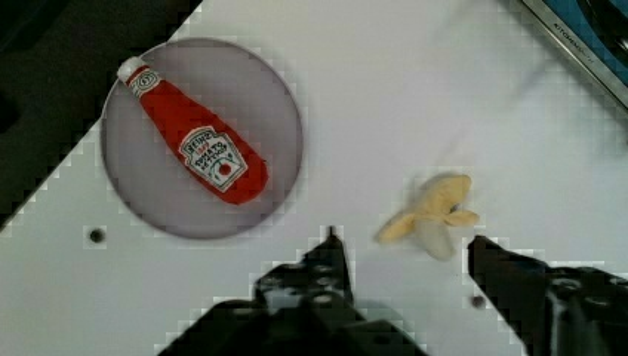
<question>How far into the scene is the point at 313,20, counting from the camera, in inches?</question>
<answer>That's 21.9 in.</answer>
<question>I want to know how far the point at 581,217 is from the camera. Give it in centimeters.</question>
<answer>Looks like 56.4 cm.</answer>
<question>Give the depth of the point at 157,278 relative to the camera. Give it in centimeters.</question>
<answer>Close to 54.6 cm.</answer>
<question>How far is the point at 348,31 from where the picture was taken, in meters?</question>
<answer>Its depth is about 0.558 m.</answer>
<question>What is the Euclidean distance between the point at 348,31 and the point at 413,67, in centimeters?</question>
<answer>About 9.1 cm.</answer>
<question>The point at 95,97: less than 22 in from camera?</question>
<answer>no</answer>
